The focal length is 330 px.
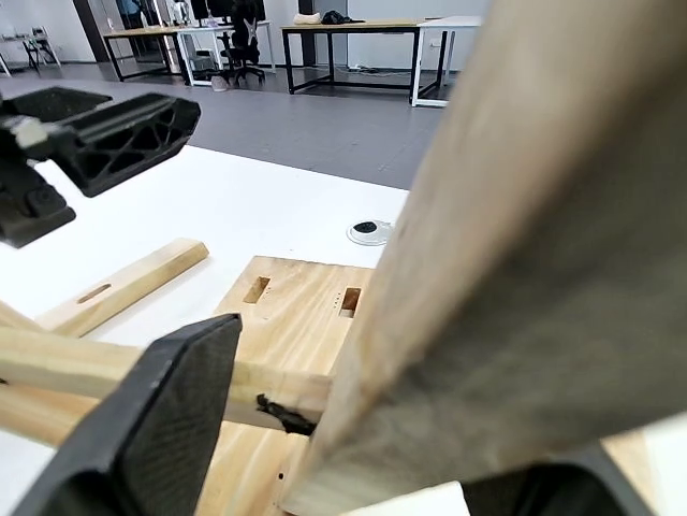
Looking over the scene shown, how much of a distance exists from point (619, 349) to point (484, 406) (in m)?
0.019

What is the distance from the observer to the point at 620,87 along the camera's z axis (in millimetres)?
32

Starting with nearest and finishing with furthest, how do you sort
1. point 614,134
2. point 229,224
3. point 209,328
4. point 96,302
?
point 614,134
point 209,328
point 96,302
point 229,224

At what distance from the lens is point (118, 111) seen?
0.518 ft

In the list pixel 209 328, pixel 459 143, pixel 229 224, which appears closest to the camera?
pixel 459 143

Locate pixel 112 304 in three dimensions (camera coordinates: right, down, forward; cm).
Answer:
(-21.0, 1.9, 30.2)

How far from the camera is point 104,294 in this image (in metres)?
0.301

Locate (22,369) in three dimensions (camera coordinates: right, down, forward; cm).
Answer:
(-11.2, 3.0, 11.4)

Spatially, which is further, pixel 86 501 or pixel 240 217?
pixel 240 217

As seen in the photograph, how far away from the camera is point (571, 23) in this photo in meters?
0.037

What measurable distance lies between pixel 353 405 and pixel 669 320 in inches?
1.90

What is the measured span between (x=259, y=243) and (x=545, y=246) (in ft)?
1.179

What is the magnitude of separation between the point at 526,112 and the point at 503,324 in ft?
0.086

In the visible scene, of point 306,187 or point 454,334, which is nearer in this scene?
point 454,334

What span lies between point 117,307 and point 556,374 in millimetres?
353

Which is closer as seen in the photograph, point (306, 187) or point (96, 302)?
point (96, 302)

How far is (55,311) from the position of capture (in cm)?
28.6

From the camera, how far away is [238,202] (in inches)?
17.76

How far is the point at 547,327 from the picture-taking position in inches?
1.49

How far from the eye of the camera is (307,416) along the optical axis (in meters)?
0.087

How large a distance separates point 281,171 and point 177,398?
49.0 centimetres

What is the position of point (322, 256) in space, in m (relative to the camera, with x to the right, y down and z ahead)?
(-0.018, -0.029, 0.342)

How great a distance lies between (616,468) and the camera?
49 mm
